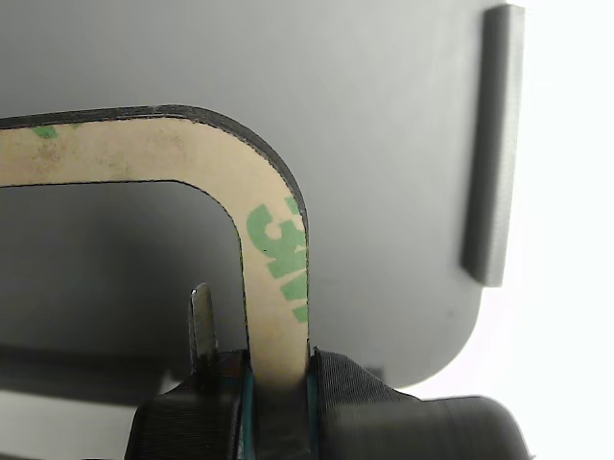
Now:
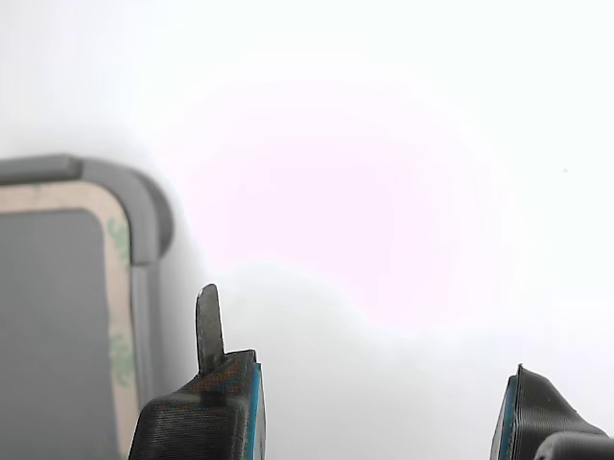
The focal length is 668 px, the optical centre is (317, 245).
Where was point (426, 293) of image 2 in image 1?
out of view
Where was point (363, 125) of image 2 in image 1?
out of view
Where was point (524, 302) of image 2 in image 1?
out of view
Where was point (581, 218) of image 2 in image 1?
out of view
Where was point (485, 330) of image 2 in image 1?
out of view
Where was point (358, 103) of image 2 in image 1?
out of view
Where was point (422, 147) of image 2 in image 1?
out of view
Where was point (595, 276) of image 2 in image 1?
out of view
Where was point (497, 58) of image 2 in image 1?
out of view
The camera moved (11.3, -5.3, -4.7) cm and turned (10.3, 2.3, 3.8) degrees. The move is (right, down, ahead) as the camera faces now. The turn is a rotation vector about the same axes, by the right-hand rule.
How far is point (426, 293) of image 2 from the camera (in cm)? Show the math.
Match in image 1: out of view, so can't triangulate
Depth by eye ≈ 32.5 cm
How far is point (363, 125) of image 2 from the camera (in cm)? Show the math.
Match in image 1: out of view, so can't triangulate
Depth by eye ≈ 31.8 cm
